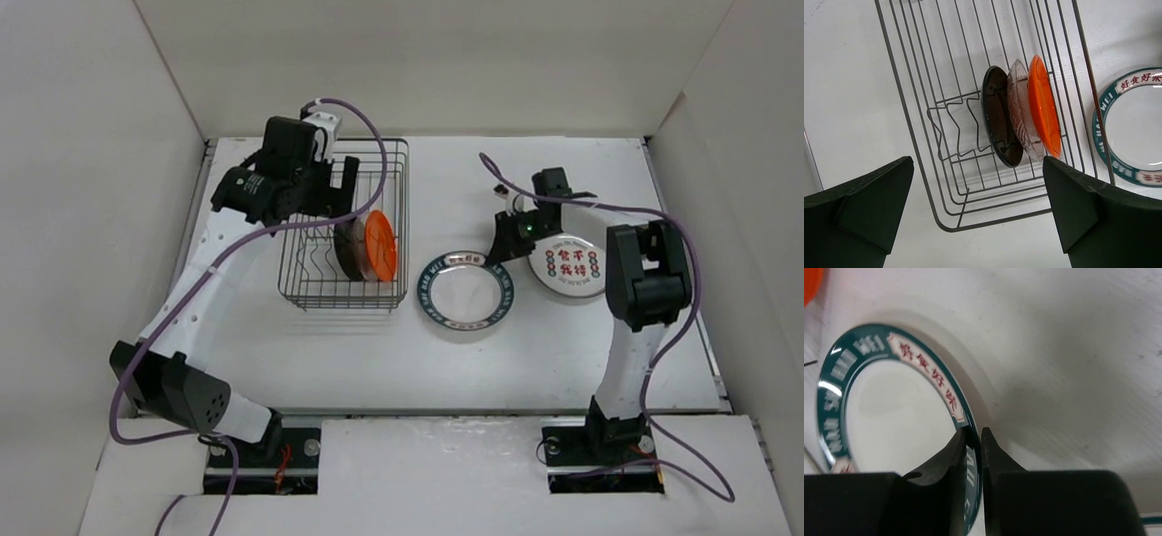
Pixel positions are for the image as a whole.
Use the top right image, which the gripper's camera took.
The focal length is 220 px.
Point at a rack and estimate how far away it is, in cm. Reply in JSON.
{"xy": [922, 150], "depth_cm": 41.0}
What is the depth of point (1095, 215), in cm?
8.4
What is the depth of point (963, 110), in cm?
39.9
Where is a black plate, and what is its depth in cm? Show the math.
Position in the image: (1000, 117)
Opposite edges: (989, 67), (1010, 167)
Size in pixels = sqrt((1010 - 989)^2 + (167 - 67)^2) = 102 px
True size: about 14.0 cm
Distance from the camera = focal length * true size / size in pixels = 220 * 14.0 / 102 = 30.2 cm
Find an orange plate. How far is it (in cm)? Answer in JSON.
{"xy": [1044, 106], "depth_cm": 26.8}
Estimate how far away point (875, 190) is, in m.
0.097
